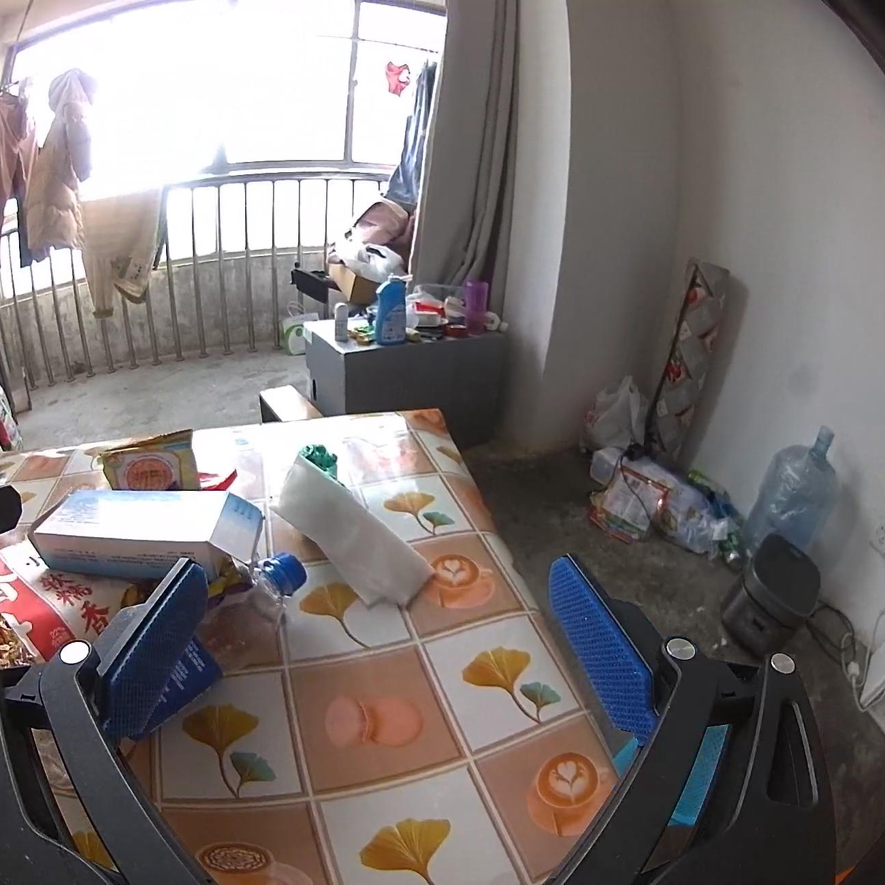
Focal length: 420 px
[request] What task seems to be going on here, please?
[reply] Possibly picking up or tidying items
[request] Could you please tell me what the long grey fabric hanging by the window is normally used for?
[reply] It is a curtain, normally used to block light and give privacy.
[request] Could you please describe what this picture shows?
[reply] A two-jawed gripper is held over a table with a patterned cloth and assorted packages on it, in a room that opens onto a balcony with hanging clothes.
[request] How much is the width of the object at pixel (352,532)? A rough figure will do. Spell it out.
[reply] Two inches.
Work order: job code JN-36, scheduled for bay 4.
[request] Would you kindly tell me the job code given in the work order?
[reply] The job code is JN-36.
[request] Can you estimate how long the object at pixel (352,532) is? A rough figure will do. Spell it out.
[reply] Six inches.
